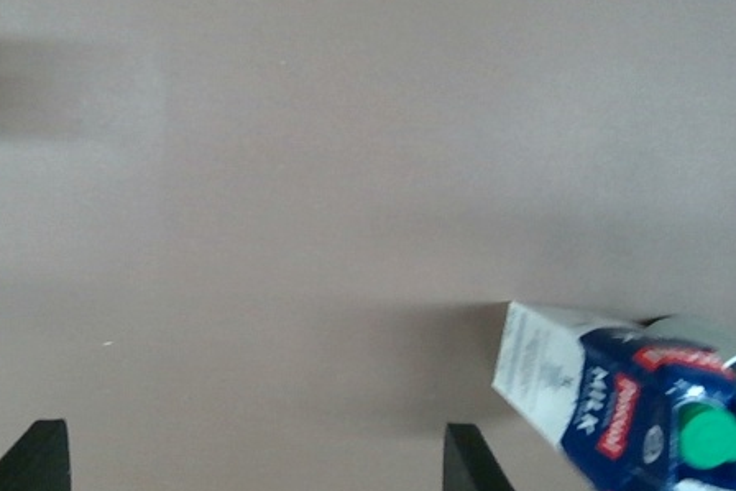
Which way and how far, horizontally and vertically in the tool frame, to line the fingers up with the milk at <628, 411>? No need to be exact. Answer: right 19 centimetres, then down 6 centimetres
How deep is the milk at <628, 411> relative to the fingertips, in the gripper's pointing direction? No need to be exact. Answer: 18 centimetres
